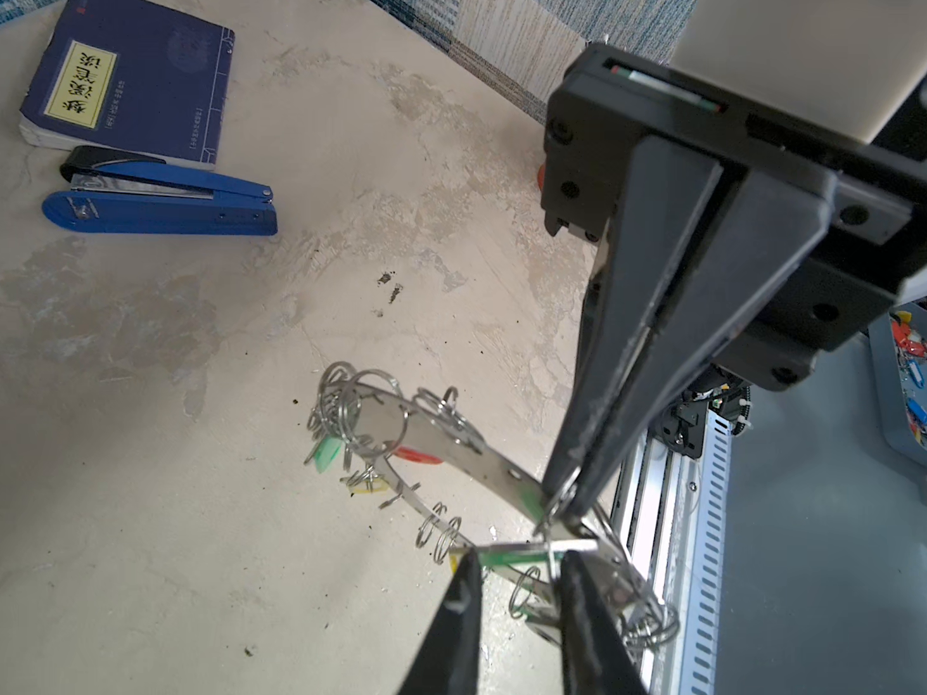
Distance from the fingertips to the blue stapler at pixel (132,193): 44 cm.
